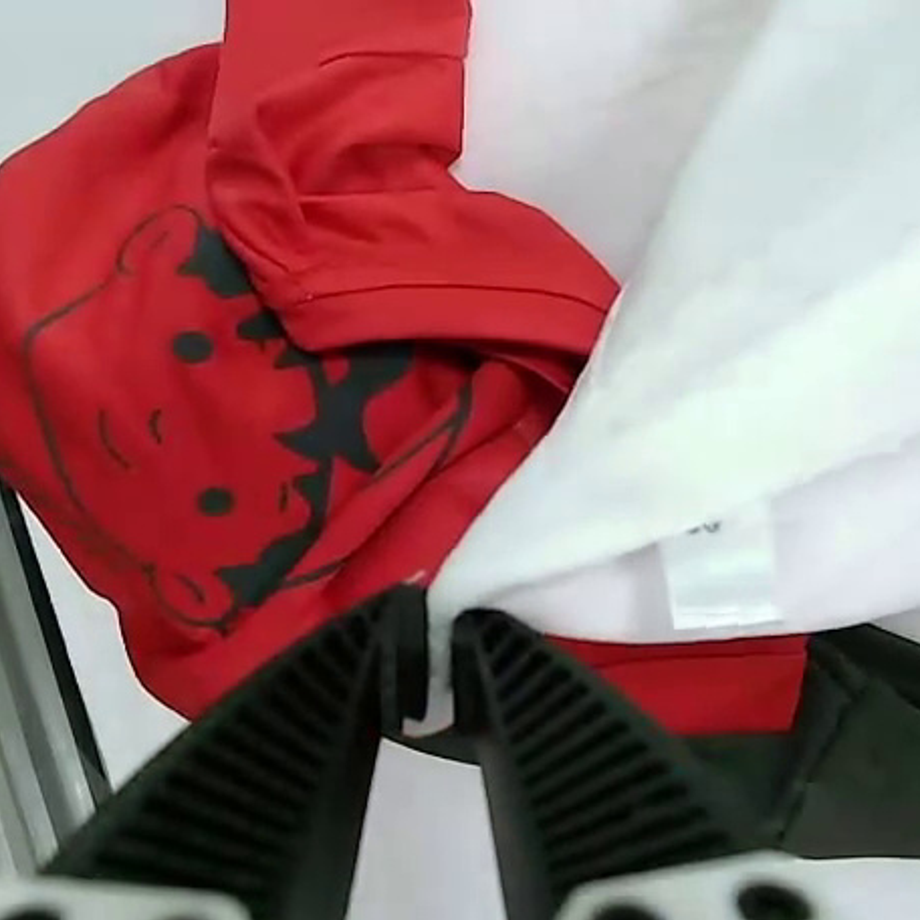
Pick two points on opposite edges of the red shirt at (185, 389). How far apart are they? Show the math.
Real span ≈ 16.3 cm
Edges: (26, 499), (471, 193)
Apparent span = √((471 − 26)² + (499 − 193)²) = 540 px
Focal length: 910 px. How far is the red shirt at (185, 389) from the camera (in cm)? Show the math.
Depth = focal length × real span / apparent span = 910 × 16.3 / 540 = 27.5 cm
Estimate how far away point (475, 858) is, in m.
0.330
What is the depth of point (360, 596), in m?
0.255
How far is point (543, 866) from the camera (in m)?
0.082
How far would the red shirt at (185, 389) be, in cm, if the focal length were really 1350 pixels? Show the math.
Depth = focal length × real span / apparent span = 1350 × 16.3 / 540 = 40.8 cm
